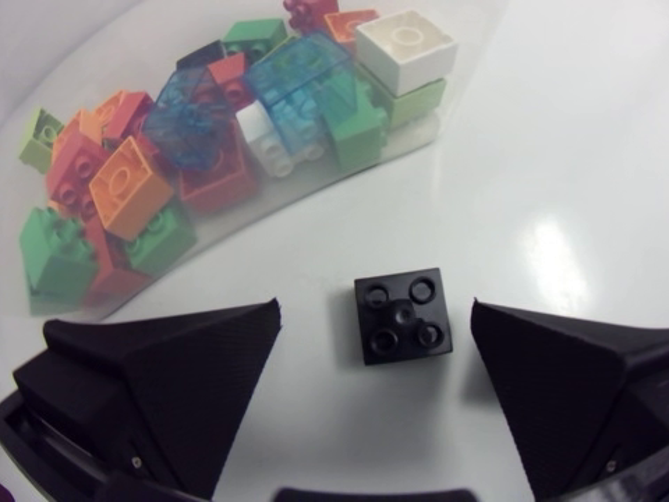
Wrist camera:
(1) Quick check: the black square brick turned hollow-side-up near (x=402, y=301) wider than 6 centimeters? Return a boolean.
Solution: False
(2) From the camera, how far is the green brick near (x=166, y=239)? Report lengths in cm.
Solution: 10.3 centimeters
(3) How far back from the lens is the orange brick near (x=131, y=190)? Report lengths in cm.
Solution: 7.1 centimeters
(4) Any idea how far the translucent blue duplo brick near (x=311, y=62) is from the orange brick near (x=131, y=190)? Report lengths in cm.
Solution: 6.2 centimeters
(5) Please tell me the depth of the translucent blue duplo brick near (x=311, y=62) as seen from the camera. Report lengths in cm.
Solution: 7.0 centimeters
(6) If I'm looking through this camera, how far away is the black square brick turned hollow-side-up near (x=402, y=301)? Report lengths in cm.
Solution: 10.8 centimeters
